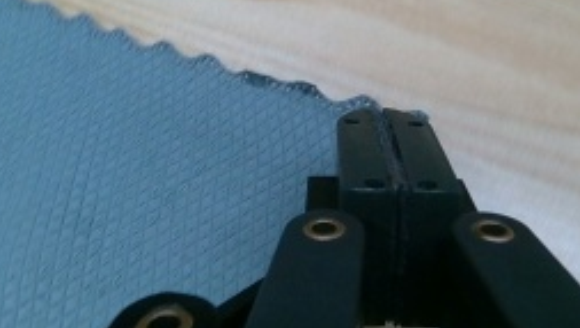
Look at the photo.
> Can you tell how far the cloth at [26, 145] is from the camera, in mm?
I'd say 122 millimetres.
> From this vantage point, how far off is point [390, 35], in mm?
139 millimetres from the camera.
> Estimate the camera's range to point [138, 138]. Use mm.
I'd say 112 millimetres.
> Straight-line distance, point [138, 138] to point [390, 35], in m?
roughly 0.074 metres
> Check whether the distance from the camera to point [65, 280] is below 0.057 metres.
No.
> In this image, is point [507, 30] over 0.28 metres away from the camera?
No.
